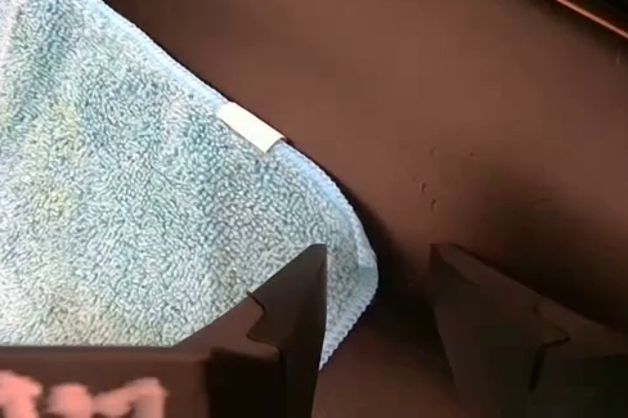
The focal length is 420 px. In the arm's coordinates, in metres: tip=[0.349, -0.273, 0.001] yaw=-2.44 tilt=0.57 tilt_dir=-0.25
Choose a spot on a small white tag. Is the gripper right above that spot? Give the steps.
Small white tag: pixel (260, 134)
Where the gripper would land: (380, 259)
Offset right in the image ≈ -0.035 m
Offset up in the image ≈ 0.036 m
Image right, in the arm's axes = (cos(yaw), sin(yaw)) = (cos(-2.44), sin(-2.44)) = (-0.764, -0.645)
Image up, in the arm's axes = (-sin(yaw), cos(yaw)) = (0.645, -0.764)
Move = offset right × image right + offset up × image up = -0.035 × (-0.764, -0.645) + 0.036 × (0.645, -0.764) = (0.050, -0.005) m
Goal = tip + move = (0.349, -0.273) + (0.050, -0.005) = (0.399, -0.278) m
Distance to move = √(0.050² + (-0.005)²) = 0.050 m
Lined up (within 0.02 m)? 0.050 ≥ 0.02, so no
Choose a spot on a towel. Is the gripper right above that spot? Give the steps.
Towel: pixel (113, 216)
Where the gripper would land: (380, 259)
Offset right in the image ≈ -0.092 m
Offset up in the image ≈ 0.012 m
Image right, in the arm's axes = (cos(yaw), sin(yaw)) = (cos(-2.44), sin(-2.44)) = (-0.764, -0.645)
Image up, in the arm's axes = (-sin(yaw), cos(yaw)) = (0.645, -0.764)
Move = offset right × image right + offset up × image up = -0.092 × (-0.764, -0.645) + 0.012 × (0.645, -0.764) = (0.078, 0.050) m
Goal = tip + move = (0.349, -0.273) + (0.078, 0.050) = (0.427, -0.223) m
Distance to move = √(0.078² + 0.050²) = 0.093 m
Lined up (within 0.02 m)? 0.093 ≥ 0.02, so no
